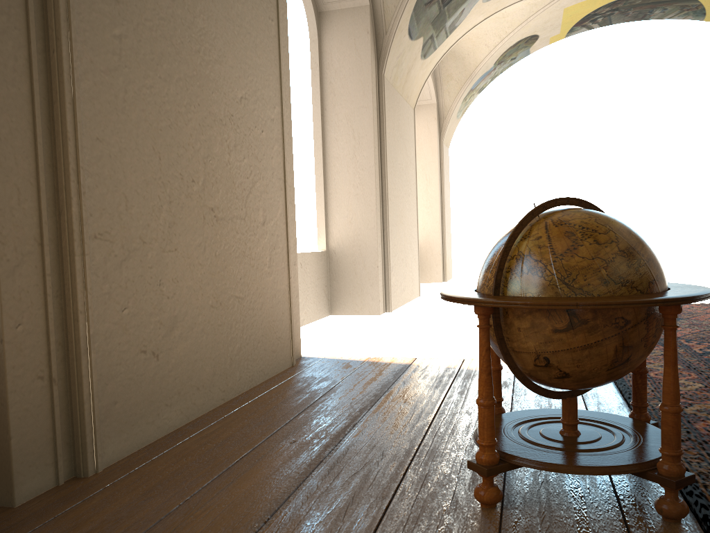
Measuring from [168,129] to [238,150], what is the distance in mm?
1067

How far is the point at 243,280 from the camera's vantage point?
5358 millimetres

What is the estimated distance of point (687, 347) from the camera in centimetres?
653

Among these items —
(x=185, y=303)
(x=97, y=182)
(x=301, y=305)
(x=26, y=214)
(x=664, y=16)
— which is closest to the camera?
(x=26, y=214)

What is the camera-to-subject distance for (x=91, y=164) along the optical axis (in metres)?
3.51

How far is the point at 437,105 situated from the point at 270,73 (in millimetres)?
12887

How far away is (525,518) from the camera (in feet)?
9.00

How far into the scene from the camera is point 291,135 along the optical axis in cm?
676

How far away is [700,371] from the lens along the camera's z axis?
17.6 ft

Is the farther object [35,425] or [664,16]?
[664,16]

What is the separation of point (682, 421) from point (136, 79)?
4.14 meters

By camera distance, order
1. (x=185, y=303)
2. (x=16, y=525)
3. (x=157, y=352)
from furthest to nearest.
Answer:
1. (x=185, y=303)
2. (x=157, y=352)
3. (x=16, y=525)

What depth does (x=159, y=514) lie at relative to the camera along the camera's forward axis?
2.92m

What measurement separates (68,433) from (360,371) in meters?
3.06

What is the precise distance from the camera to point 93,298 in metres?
3.50

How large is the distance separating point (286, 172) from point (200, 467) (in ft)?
11.7

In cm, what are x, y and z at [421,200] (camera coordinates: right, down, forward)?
(198, -232, 1818)

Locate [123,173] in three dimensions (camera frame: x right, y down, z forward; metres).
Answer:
(-1.43, -0.65, 3.79)

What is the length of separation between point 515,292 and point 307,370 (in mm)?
3657

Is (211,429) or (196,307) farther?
(196,307)

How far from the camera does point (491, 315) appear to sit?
2.96 meters

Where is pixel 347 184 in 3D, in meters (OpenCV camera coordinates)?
(-0.13, -1.62, 10.63)
